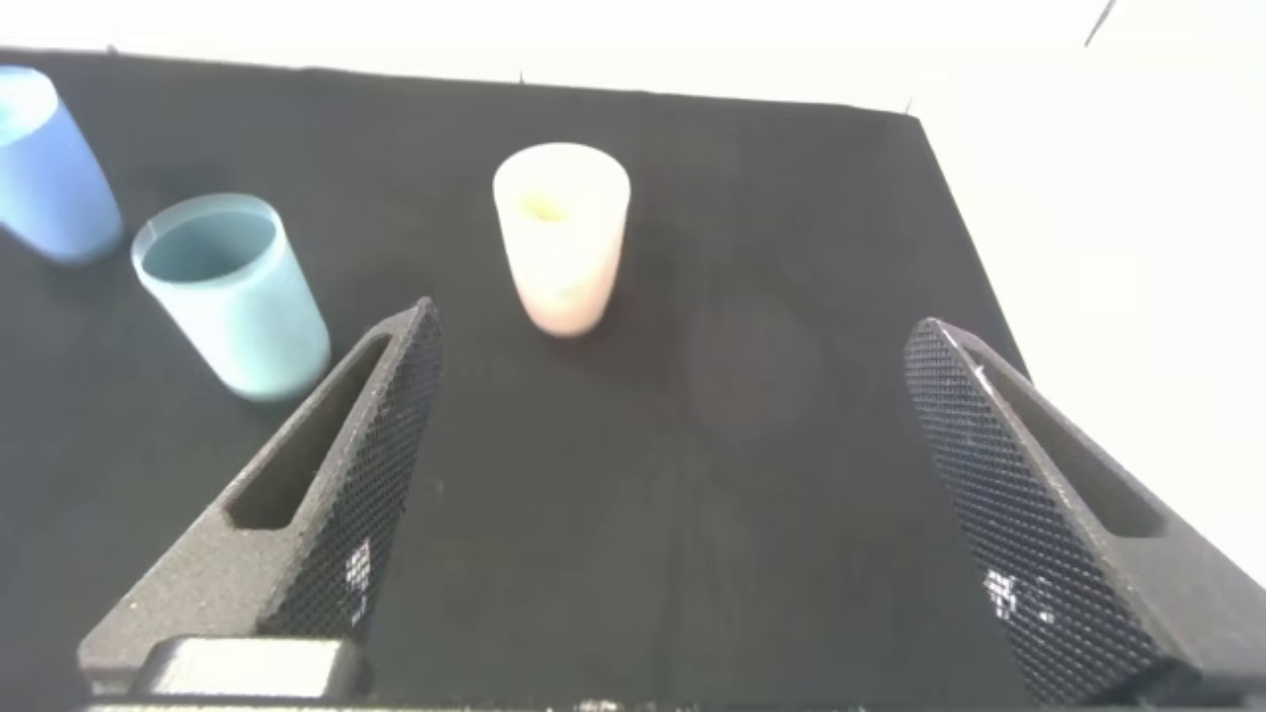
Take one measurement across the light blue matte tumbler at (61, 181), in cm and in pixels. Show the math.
Real span ≈ 11.0 cm
Opposite edges: (61, 101), (61, 262)
Span in pixels = 262 - 101 = 161 px
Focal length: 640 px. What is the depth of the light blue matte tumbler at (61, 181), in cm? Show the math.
Distance = focal length · real span / span in pixels = 640 · 11.0 / 161 = 43.7 cm
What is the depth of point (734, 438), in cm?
40.4
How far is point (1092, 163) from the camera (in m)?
0.607
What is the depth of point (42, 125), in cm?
39.2
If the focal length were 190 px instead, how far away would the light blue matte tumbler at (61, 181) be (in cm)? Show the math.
Distance = focal length · real span / span in pixels = 190 · 11.0 / 161 = 13.0 cm
